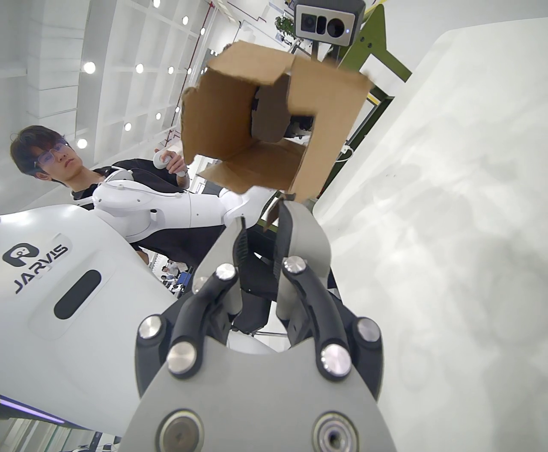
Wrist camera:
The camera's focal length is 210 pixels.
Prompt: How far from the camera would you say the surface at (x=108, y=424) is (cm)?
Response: Approx. 22.8 centimetres.

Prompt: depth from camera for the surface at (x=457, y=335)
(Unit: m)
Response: Approx. 0.234 metres.

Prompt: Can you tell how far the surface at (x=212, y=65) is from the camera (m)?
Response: Approx. 0.100 metres.

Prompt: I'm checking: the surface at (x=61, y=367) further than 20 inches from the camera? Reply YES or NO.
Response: NO.

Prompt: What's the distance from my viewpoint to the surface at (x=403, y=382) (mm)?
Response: Approx. 267 millimetres.

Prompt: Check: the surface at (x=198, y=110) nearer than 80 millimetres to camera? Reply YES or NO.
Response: NO.

